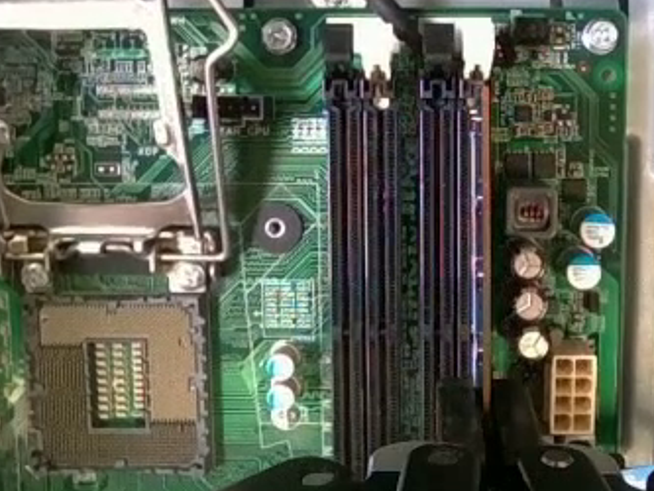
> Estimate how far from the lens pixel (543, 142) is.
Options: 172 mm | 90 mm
172 mm
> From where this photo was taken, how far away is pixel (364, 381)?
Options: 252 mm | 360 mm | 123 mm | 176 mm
176 mm
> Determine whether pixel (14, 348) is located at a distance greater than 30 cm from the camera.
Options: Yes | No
No
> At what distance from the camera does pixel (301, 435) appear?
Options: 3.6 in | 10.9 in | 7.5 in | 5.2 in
7.5 in
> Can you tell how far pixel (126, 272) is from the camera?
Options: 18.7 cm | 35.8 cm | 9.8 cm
18.7 cm
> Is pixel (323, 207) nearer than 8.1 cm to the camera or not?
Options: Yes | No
No
